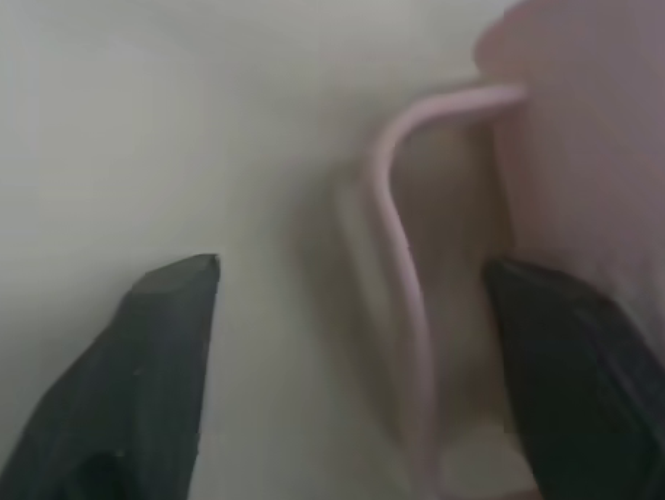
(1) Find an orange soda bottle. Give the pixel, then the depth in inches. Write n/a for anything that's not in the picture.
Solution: n/a
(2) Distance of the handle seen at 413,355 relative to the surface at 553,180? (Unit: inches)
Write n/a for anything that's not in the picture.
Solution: 1.4
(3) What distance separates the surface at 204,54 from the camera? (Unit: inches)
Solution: 4.1
